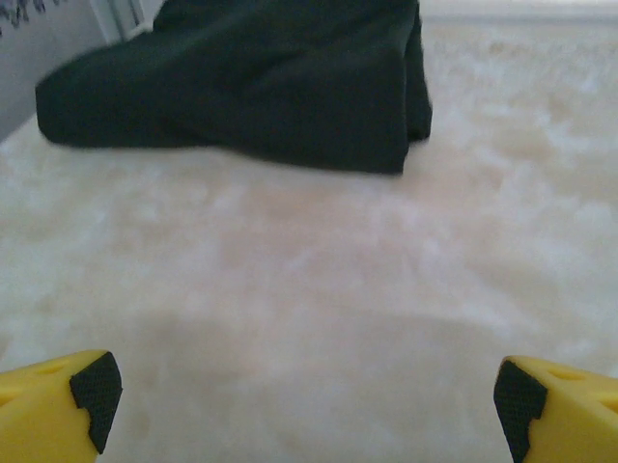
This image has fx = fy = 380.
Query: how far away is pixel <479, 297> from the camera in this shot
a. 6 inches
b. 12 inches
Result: a
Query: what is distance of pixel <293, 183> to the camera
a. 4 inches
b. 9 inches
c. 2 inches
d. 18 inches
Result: b
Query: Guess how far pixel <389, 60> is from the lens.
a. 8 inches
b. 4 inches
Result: a
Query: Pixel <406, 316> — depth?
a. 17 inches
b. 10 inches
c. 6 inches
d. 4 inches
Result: c
